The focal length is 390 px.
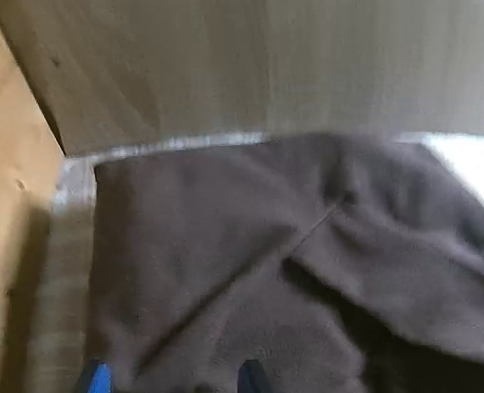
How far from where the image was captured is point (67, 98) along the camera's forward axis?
0.986ft

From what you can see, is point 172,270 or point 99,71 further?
point 99,71

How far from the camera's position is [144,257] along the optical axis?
17.3cm

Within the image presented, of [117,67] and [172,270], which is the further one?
[117,67]

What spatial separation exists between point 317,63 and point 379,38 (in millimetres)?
65

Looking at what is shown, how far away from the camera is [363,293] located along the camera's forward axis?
0.18 meters

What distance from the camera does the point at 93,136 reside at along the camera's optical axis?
327 millimetres

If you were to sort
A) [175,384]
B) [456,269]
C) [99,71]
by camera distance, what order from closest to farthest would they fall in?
[175,384]
[456,269]
[99,71]

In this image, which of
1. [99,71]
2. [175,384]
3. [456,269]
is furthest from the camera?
[99,71]

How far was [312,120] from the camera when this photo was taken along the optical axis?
1.189 ft

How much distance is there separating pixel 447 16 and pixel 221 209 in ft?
0.99

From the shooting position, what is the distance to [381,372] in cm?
15.6

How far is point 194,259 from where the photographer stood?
17.9cm

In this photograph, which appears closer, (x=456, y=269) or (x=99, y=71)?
(x=456, y=269)

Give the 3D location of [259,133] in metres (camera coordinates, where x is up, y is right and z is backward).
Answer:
(0.060, 0.017, -0.361)

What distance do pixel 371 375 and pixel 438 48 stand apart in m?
0.32

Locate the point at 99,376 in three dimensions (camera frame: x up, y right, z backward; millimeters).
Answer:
(-51, -40, -96)

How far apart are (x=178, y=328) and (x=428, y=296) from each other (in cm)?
13.1

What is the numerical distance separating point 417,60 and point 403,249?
225 mm

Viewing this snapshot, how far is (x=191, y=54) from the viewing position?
0.30 meters

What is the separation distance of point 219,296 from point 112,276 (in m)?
0.05

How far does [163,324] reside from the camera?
0.15m

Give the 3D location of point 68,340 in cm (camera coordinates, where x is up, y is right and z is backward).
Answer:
(-8.4, -10.2, -20.1)
